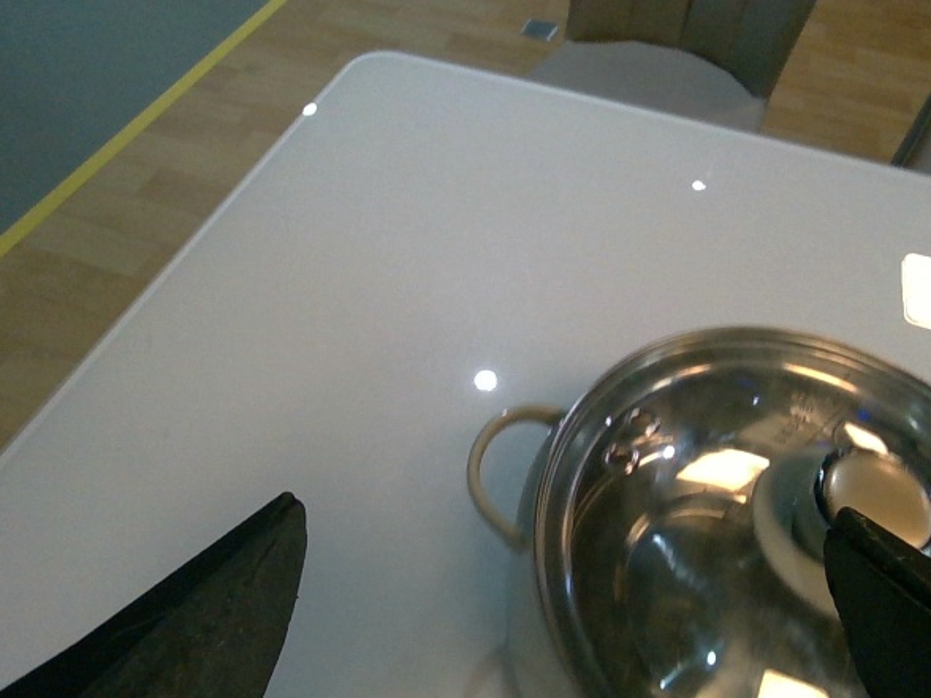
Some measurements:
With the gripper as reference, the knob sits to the right.
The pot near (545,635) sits 0.255 metres from the camera.
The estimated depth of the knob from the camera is 0.217 metres.
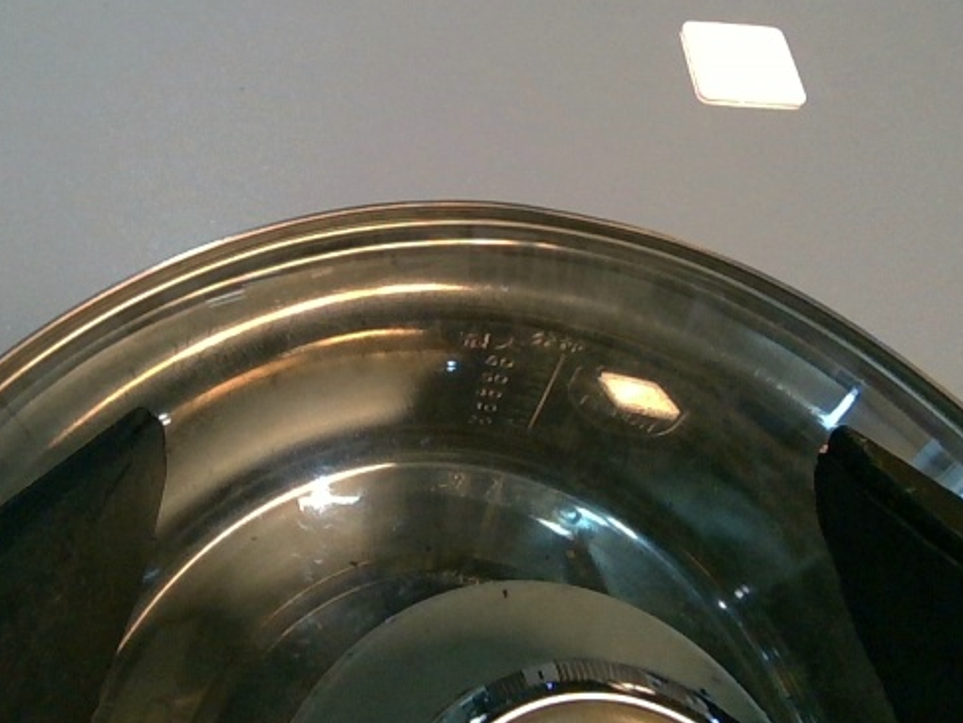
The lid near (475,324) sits 0.179 metres from the camera.
